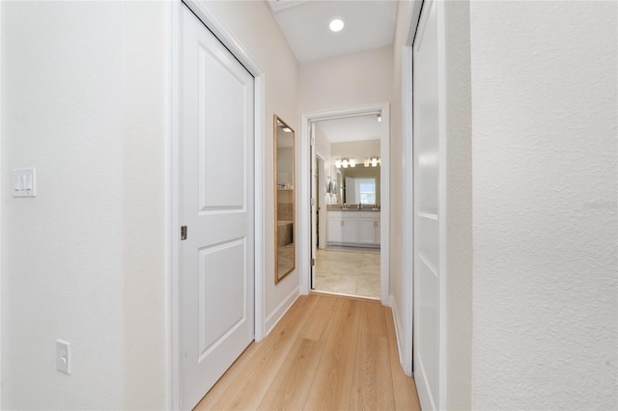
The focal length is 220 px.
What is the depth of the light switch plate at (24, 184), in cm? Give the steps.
Endpoints: (24, 167), (24, 197)
Real size: about 12.0 cm
Size in pixels = 197 - 167 = 30 px
Distance = focal length * real size / size in pixels = 220 * 12.0 / 30 = 88.0 cm
